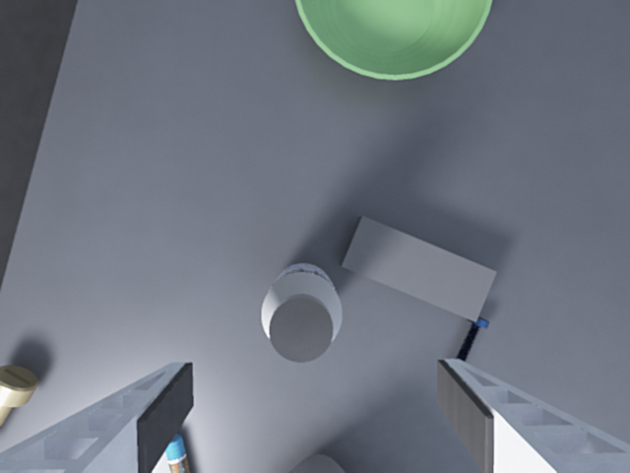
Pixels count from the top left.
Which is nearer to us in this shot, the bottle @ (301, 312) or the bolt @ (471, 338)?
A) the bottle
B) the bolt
A
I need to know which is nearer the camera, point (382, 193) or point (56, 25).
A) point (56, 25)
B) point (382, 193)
B
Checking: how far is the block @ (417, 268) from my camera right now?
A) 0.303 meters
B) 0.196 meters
A
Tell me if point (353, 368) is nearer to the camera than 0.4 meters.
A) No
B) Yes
B
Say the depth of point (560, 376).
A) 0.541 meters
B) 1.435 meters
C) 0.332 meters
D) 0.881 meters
C
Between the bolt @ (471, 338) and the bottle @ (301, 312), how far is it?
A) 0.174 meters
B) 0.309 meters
A
